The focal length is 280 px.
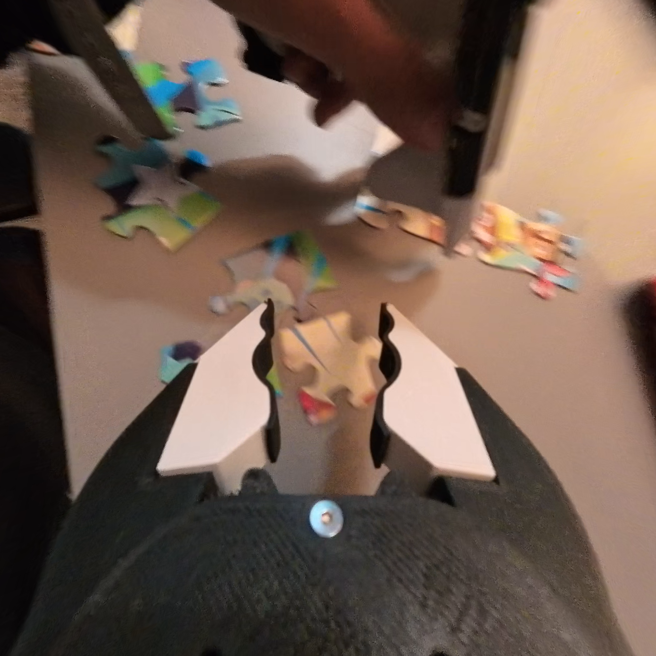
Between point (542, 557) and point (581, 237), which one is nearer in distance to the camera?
point (542, 557)

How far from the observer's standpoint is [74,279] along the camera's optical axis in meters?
0.149

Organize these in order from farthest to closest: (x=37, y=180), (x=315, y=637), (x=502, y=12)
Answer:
(x=37, y=180) → (x=502, y=12) → (x=315, y=637)

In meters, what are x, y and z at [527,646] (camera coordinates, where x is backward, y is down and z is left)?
(-0.037, 0.043, -0.027)

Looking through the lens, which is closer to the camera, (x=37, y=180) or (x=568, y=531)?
(x=568, y=531)

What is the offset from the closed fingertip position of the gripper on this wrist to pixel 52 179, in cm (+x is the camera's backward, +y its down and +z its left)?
(-0.1, -6.9, 15.4)

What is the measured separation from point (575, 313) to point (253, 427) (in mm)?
245

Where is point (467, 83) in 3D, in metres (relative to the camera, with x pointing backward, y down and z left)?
(-0.079, -0.070, -0.040)

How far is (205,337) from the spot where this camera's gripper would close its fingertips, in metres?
0.073

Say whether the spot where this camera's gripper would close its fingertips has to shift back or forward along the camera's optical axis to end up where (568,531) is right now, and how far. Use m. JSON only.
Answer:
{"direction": "back", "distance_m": 0.101}

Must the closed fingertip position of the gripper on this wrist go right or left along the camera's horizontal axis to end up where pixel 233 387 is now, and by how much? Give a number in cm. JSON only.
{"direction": "left", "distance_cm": 2.8}

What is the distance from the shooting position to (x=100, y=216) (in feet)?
0.511

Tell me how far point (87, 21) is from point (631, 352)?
13.93 inches

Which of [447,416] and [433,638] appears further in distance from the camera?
[447,416]

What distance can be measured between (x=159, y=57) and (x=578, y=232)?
1.047 ft

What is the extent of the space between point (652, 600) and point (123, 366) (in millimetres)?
364

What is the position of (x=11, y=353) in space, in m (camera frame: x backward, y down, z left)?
(-0.157, 0.014, 0.180)

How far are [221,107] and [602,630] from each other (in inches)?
10.04

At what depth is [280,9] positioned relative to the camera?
89 mm

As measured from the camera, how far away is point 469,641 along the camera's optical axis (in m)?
0.038

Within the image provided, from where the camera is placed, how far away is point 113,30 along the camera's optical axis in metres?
0.171

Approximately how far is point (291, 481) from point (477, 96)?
0.599 feet

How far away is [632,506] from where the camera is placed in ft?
0.624

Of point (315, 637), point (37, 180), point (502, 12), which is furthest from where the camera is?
point (37, 180)

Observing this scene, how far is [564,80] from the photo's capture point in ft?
0.760

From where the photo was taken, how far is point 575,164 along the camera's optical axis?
0.222 metres

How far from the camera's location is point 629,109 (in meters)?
0.240
